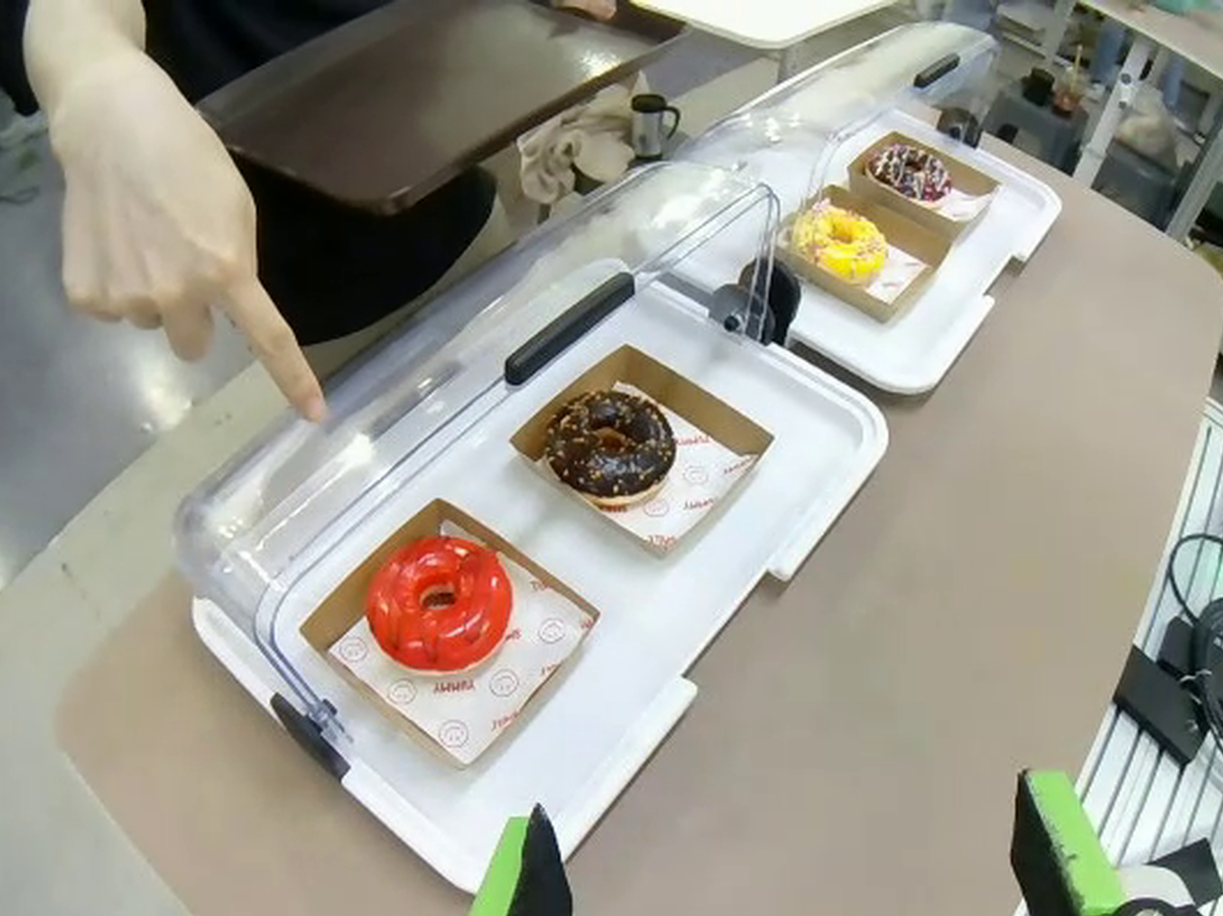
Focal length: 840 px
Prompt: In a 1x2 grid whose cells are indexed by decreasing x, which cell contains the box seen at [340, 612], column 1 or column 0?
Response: Column 1

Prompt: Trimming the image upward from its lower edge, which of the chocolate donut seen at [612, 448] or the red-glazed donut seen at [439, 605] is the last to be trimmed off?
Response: The chocolate donut

